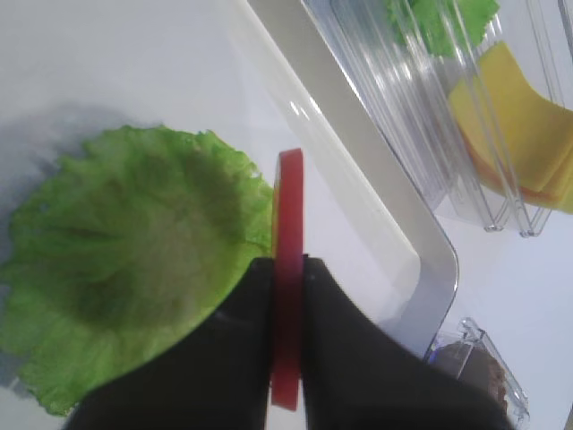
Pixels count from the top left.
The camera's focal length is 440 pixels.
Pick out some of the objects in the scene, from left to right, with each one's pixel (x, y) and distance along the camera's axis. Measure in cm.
- green lettuce leaf: [119, 254], 16.1 cm
- clear plastic container: [380, 47], 25.9 cm
- clear plastic container: [469, 355], 26.9 cm
- green lettuce leaf: [476, 14], 28.4 cm
- yellow cheese slice: [536, 133], 30.1 cm

